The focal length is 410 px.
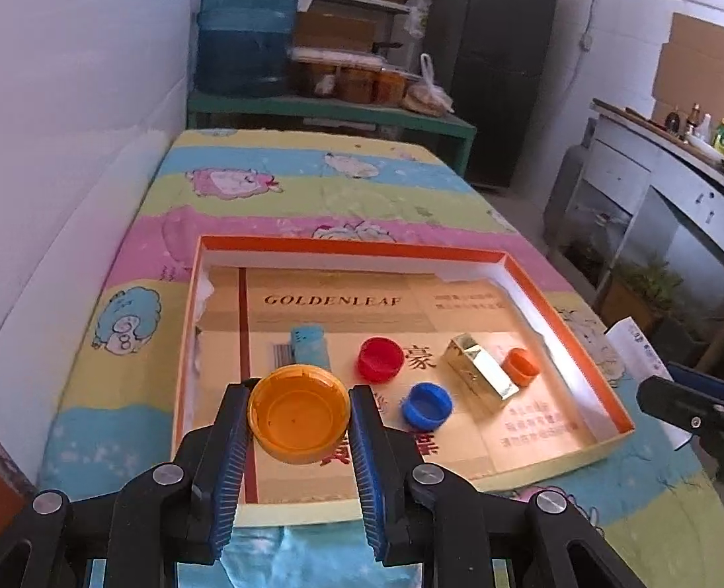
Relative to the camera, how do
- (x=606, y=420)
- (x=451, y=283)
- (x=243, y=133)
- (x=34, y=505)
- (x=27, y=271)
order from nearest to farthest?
1. (x=34, y=505)
2. (x=27, y=271)
3. (x=606, y=420)
4. (x=451, y=283)
5. (x=243, y=133)

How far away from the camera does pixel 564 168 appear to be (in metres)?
1.73

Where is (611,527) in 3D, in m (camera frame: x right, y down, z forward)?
(0.175, 0.154, 0.205)

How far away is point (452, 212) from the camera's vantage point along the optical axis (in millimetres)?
549

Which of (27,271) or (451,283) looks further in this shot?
(451,283)

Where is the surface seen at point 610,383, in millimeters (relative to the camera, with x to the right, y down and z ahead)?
(236, 82, 325)

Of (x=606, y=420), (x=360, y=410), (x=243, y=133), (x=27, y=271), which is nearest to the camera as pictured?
(x=360, y=410)

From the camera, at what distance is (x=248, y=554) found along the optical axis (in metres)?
0.16

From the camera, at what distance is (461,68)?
183.3 centimetres

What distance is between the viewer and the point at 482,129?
208.7 centimetres

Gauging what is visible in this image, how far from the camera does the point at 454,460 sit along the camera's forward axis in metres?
0.23

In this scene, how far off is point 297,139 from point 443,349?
0.54m

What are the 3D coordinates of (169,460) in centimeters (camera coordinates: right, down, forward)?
(-10.1, 9.1, 18.9)

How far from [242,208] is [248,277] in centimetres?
14.1

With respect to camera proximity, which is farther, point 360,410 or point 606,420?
point 606,420

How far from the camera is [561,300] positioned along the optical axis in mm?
424

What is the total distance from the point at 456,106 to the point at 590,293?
118.1 cm

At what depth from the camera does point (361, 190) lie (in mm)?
544

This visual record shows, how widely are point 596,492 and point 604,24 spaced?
2.39 m

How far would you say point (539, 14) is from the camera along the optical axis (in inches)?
66.61

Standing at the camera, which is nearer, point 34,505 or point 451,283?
point 34,505

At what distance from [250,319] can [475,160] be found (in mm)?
2188

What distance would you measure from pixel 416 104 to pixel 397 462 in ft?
3.82
